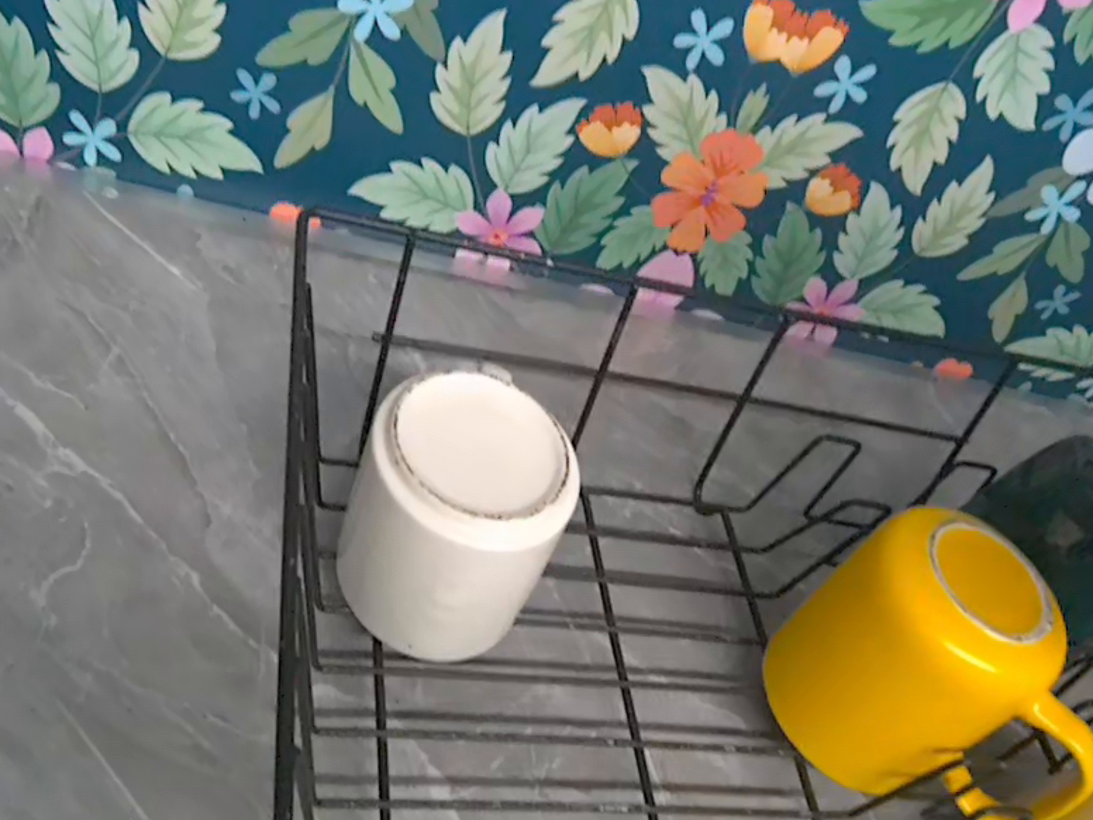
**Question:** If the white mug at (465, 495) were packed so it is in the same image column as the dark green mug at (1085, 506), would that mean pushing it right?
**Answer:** yes

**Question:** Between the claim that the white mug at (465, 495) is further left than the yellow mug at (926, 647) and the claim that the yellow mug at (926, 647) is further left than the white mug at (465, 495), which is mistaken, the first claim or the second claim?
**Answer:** the second claim

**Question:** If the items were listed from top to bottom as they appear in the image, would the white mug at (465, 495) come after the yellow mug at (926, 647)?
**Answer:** no

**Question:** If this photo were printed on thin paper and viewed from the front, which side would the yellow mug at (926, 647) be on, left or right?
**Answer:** right

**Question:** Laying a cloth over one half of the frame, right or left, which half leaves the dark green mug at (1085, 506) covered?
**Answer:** right

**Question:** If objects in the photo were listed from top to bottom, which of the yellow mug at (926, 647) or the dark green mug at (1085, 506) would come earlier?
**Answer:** the dark green mug

